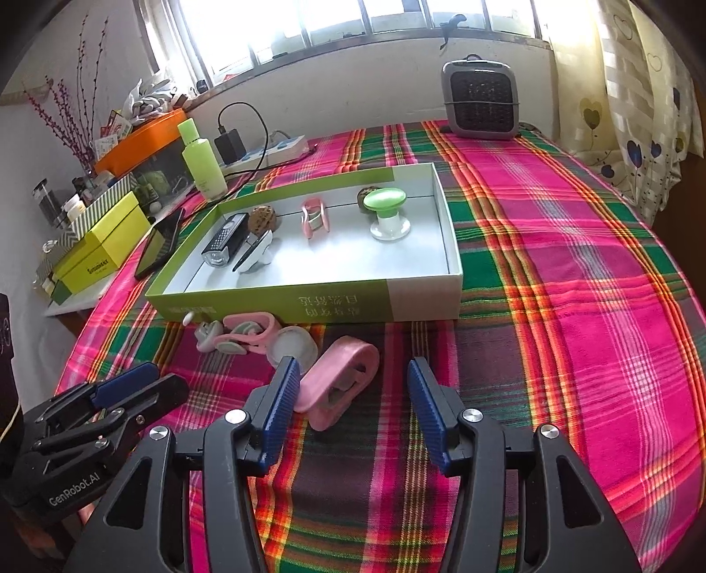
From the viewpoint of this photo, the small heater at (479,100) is 11.3 inches away.
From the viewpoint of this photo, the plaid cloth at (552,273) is 5.8 inches away.
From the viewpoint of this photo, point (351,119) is 21.1 inches away.
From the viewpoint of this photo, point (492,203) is 8.3 inches away.
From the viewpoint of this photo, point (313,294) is 5.7 inches away.
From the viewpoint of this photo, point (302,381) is 4.6 inches away.
